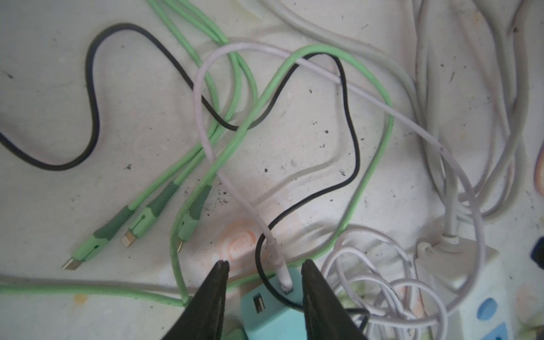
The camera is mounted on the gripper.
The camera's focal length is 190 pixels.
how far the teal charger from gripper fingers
roughly 2.9 cm
